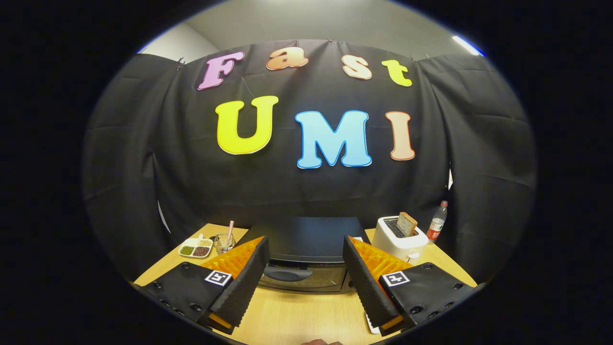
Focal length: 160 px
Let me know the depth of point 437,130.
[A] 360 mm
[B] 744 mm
B
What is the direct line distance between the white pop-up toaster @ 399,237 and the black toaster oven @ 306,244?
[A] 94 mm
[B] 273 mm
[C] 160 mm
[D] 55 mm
B
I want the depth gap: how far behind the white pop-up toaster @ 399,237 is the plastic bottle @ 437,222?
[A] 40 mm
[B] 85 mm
B
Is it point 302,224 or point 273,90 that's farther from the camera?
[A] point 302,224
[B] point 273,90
B
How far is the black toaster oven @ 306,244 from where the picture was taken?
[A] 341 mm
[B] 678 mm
A
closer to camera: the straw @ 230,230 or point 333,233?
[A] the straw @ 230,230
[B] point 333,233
B
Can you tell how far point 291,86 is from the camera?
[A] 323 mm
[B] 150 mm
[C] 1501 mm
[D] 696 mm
D
